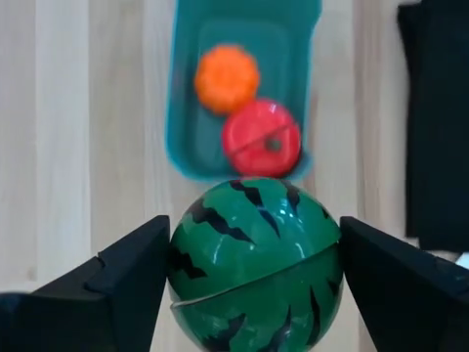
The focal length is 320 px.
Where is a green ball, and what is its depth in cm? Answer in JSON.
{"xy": [255, 275], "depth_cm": 7.8}
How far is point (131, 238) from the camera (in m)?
0.09
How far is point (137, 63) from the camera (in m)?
0.27
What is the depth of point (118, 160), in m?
0.27
